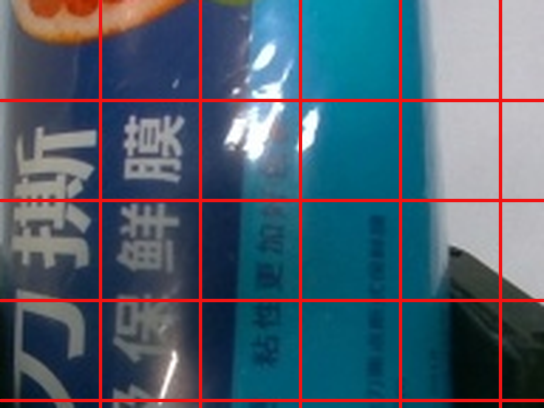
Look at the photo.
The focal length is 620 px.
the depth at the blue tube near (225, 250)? 1.9 in
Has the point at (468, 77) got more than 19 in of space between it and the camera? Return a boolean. false
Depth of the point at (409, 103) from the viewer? 2.2 in
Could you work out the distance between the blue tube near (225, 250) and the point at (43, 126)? 0.8 in
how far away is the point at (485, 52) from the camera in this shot 11.5 in
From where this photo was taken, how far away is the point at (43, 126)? 2.0 in
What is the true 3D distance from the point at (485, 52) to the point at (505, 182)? 2.2 in
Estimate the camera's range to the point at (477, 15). 11.5 in
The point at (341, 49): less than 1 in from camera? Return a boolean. false
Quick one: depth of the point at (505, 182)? 11.5 in
